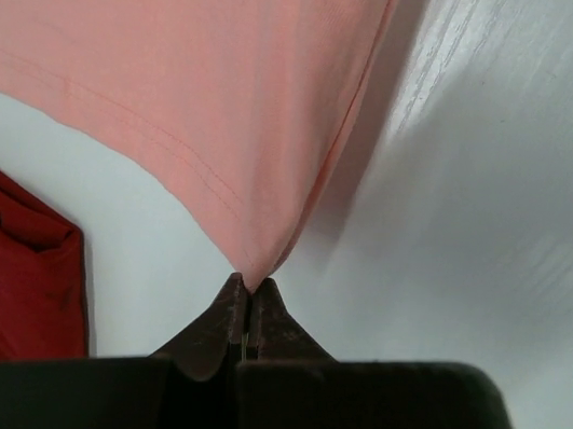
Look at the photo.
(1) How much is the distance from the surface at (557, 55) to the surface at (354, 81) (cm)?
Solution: 5.4 cm.
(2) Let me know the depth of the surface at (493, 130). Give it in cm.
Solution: 12.7 cm.
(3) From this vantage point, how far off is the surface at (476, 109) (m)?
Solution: 0.127 m.
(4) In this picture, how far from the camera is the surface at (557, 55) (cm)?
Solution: 11.3 cm.
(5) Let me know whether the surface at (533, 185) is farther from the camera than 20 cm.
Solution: No.
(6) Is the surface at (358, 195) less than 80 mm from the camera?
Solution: No.
